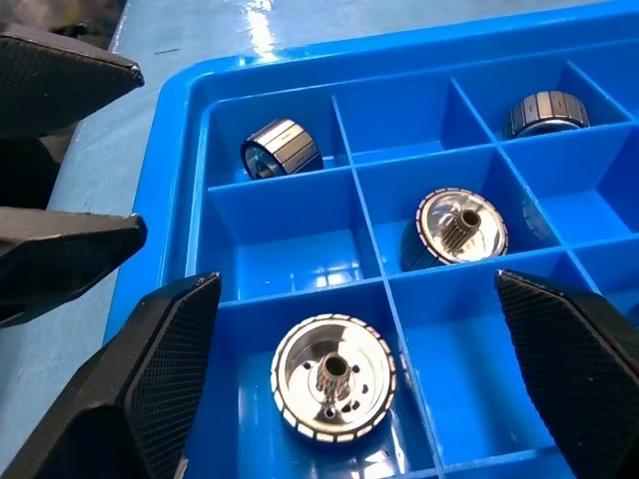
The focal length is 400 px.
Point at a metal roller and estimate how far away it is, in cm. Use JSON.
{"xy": [281, 150], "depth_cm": 16.1}
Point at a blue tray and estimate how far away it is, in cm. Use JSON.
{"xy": [402, 110], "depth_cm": 18.1}
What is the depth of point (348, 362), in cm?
11.8
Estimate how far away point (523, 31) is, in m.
0.16
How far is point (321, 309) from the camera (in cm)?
12.5
